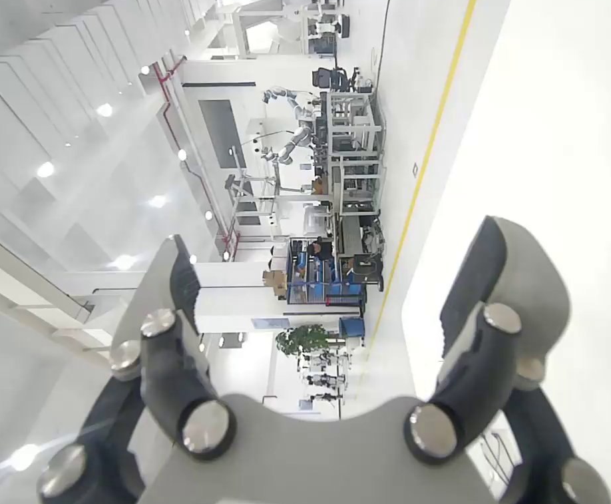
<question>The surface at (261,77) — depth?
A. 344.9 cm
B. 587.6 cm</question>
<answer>B</answer>
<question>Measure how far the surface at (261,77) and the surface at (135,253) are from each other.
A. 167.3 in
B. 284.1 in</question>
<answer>A</answer>
